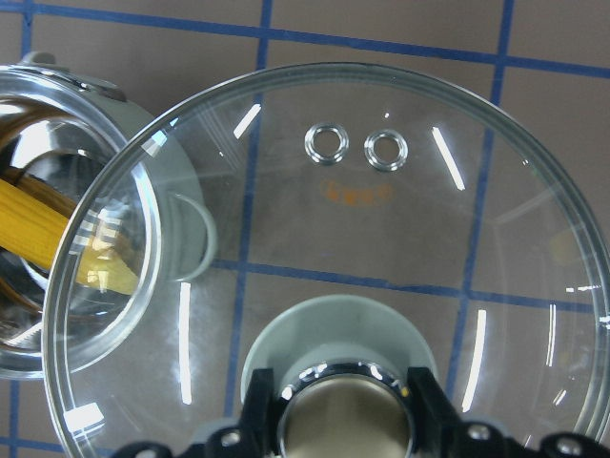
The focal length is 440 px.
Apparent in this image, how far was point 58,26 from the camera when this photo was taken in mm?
448

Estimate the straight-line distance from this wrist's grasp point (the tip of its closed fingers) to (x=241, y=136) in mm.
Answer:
114

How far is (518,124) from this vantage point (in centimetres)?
17.6

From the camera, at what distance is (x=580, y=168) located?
45.0cm

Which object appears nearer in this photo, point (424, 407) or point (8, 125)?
point (424, 407)

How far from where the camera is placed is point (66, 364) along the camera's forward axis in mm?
193

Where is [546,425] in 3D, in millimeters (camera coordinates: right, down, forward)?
(110, 93, 204)

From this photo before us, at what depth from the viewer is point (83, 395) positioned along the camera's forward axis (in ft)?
0.650

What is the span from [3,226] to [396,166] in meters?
0.351

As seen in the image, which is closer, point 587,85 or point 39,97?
point 39,97

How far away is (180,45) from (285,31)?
107mm

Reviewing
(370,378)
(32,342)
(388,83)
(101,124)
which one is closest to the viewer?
(370,378)

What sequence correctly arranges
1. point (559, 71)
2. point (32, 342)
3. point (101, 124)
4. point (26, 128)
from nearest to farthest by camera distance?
1. point (101, 124)
2. point (32, 342)
3. point (26, 128)
4. point (559, 71)

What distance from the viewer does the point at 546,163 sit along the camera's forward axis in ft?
0.592

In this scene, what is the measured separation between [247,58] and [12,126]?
22.7 centimetres

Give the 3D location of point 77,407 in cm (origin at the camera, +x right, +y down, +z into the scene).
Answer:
(-10.4, 8.1, 19.5)

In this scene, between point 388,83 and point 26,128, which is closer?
point 388,83

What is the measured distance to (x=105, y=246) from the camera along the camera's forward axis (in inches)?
7.77

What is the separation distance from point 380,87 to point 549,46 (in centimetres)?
35.5

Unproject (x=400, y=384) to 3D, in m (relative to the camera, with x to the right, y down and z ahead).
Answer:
(0.027, 0.048, 0.134)

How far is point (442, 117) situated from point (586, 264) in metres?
0.088

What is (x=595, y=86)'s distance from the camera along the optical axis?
1.442 ft

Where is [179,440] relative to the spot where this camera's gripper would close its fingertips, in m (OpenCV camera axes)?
(-0.079, 0.052, 0.069)

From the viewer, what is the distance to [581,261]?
18.8 centimetres

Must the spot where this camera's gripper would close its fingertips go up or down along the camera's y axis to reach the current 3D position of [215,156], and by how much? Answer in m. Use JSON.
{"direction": "up", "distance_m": 0.091}

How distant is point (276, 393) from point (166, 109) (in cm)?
38.6

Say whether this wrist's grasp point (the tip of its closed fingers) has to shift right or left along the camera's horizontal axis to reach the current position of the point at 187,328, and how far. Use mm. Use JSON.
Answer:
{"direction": "left", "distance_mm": 79}
